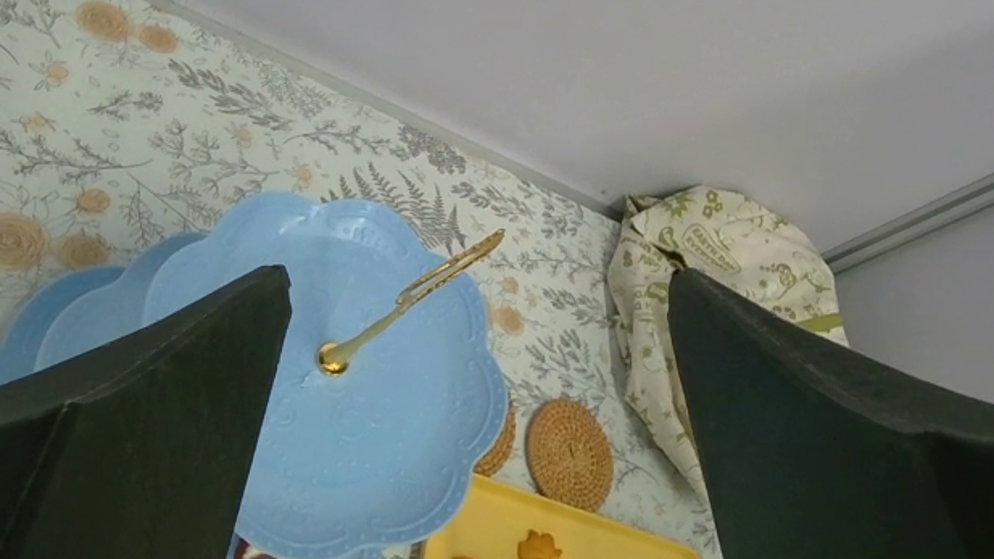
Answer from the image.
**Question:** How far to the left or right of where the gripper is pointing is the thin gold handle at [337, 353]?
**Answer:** 2.4 inches to the left

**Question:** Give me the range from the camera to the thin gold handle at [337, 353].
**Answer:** ~11.3 inches

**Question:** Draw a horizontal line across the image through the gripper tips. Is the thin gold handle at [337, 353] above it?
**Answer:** no

